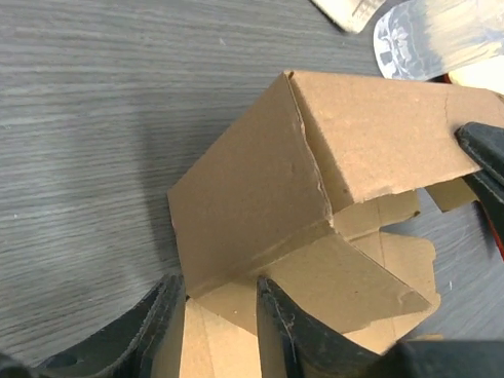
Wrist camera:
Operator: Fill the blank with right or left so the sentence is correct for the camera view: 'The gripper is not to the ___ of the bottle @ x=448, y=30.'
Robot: right
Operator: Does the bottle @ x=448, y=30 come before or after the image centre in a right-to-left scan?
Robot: before
